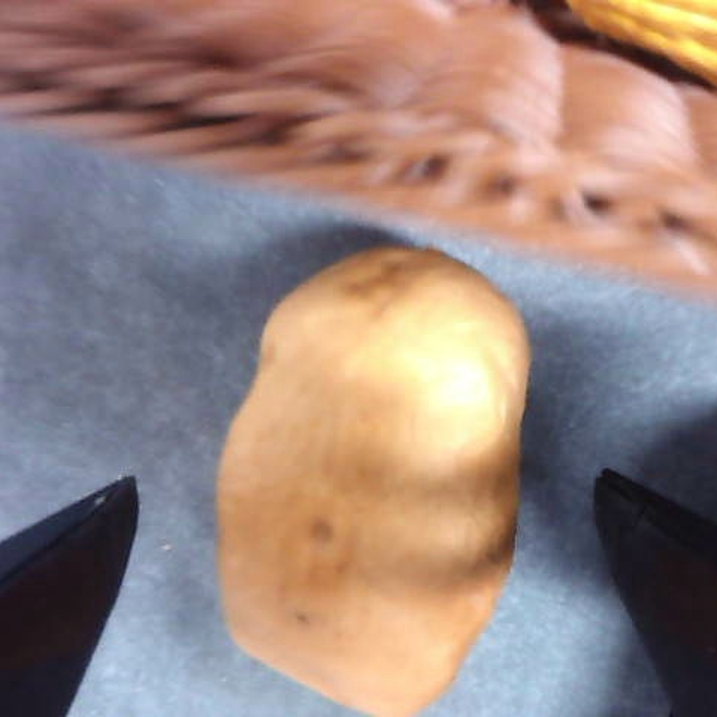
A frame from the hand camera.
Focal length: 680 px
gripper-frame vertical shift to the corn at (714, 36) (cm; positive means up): 8.5
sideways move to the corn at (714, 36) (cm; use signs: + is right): 7.3
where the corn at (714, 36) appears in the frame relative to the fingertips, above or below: above
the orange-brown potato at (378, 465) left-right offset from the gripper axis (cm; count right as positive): 0.2
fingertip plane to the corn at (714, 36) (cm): 4.4
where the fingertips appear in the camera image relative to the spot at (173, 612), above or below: above
